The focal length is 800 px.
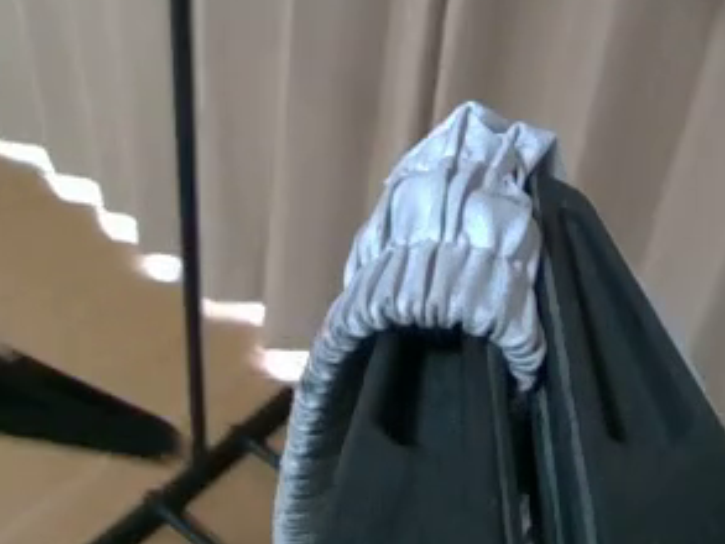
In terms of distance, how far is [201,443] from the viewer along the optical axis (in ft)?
3.801

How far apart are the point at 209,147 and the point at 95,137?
23.4 cm

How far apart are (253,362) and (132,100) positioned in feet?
1.444

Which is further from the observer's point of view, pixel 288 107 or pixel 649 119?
pixel 288 107

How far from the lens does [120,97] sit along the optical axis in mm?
1204

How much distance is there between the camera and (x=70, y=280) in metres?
1.430

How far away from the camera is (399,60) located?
90.8 cm

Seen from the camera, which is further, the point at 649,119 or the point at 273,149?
the point at 273,149

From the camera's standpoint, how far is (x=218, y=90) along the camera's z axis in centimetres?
109.2

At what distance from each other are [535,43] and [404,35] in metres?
0.156

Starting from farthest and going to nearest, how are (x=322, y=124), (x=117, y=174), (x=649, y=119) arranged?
(x=117, y=174)
(x=322, y=124)
(x=649, y=119)

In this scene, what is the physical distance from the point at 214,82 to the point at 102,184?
1.131ft

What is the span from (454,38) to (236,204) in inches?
19.66

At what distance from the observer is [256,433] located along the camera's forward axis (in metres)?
1.211

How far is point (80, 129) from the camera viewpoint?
1326 millimetres

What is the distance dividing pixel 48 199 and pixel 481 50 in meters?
0.973

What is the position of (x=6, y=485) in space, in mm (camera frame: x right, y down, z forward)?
(-466, 282, 1126)

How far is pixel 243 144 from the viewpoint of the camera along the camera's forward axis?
1.142 m

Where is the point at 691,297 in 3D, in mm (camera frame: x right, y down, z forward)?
(355, 29, 841)

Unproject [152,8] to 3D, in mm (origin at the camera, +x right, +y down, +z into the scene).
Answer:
(-275, -348, 1076)

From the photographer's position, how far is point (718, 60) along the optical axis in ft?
2.295

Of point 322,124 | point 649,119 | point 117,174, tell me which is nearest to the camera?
point 649,119

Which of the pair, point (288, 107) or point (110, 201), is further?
point (110, 201)
